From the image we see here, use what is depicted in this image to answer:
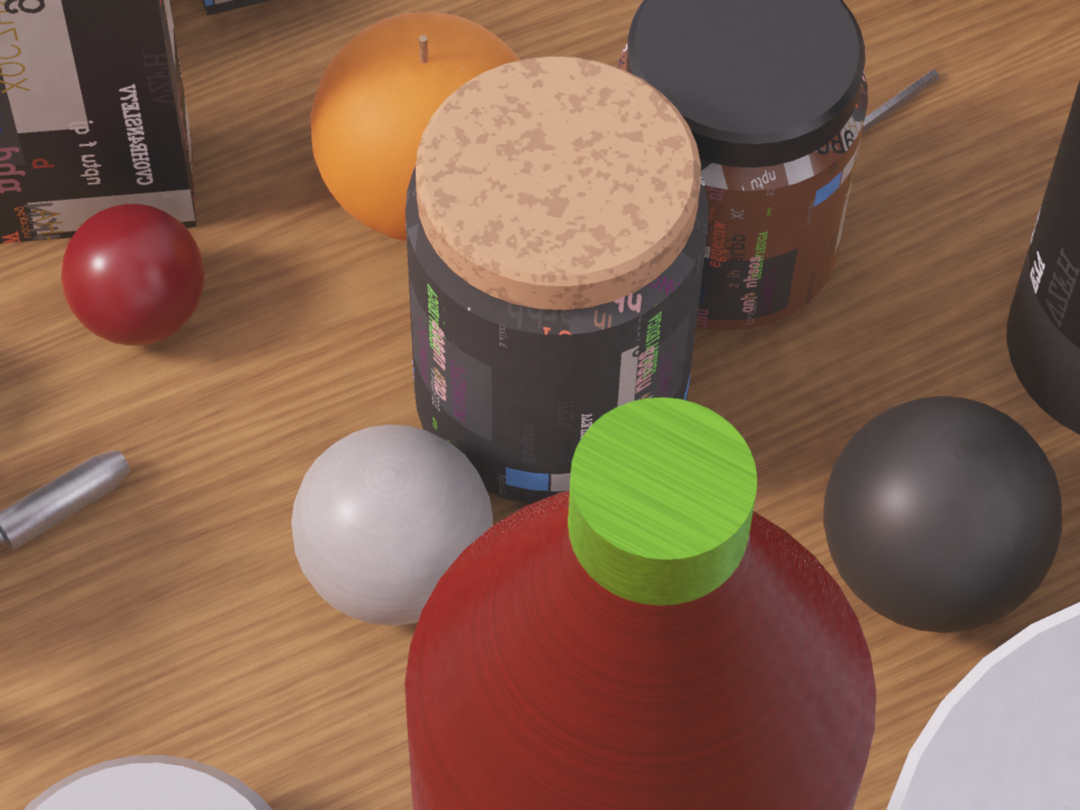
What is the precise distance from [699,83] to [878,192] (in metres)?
0.123

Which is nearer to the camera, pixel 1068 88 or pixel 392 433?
pixel 392 433

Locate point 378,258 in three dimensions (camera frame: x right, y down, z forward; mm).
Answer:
(-51, -46, 816)

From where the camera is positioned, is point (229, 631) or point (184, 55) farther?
point (184, 55)

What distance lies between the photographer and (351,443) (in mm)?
722

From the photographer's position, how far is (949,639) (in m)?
0.749

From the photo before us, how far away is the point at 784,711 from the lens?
452mm

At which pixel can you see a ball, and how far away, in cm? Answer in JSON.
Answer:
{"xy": [132, 274], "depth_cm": 76.4}

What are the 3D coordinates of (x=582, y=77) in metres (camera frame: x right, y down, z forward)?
(0.012, -0.089, 0.704)

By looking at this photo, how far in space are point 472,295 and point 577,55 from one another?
0.640 feet

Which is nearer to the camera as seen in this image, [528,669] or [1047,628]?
[528,669]

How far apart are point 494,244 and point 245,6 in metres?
0.229

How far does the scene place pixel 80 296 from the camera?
77.0cm

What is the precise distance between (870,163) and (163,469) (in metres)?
0.248

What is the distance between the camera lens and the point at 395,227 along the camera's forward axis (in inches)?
31.02

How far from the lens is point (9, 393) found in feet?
2.585

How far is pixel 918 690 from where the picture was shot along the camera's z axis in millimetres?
740

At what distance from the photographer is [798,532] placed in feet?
2.516
